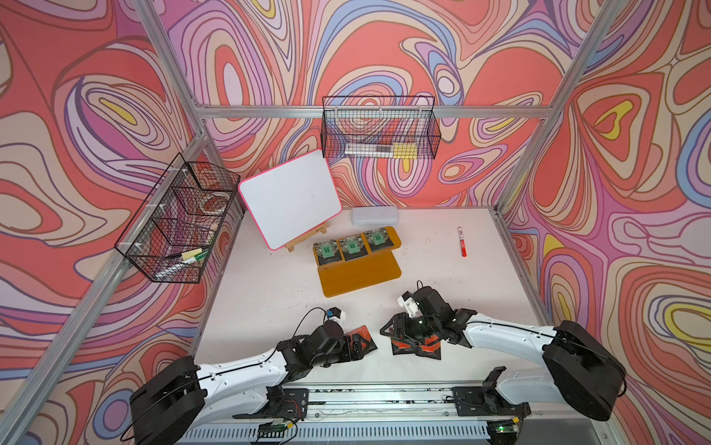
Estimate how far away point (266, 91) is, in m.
0.884
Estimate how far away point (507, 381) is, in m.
0.617
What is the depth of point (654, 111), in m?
0.608
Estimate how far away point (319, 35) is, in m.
0.775
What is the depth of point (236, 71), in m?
0.834
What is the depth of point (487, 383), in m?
0.666
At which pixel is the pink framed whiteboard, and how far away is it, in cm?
(307, 196), 104.5 cm
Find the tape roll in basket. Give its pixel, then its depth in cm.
(210, 203), 88.9 cm
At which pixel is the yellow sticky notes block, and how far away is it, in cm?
(403, 148), 92.2 cm
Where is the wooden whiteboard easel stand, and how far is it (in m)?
(290, 246), 1.037 m
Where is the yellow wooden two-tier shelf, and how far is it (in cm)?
(344, 272), 101.6 cm
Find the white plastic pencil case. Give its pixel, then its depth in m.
(361, 216), 1.201 m
